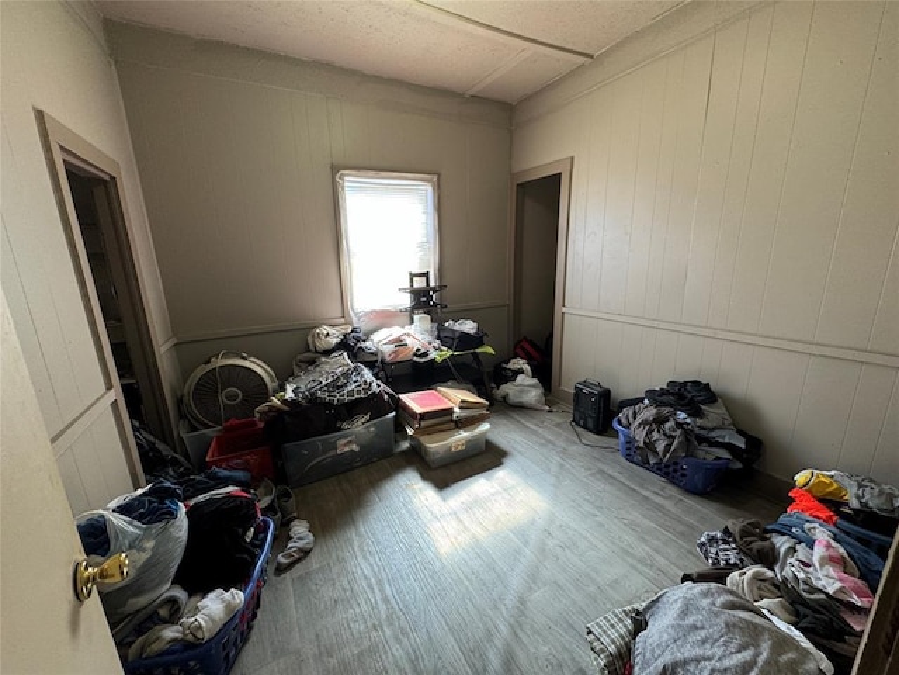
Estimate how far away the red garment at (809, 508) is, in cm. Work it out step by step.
Endpoints: (788, 505), (838, 518)
True size ~ 22.4 cm
Size in pixels = sqrt((838 - 788)**2 + (518 - 505)**2) = 52 px
Focal length ~ 350 px
Distance = focal length * true size / size in pixels = 350 * 22.4 / 52 = 150.8 cm
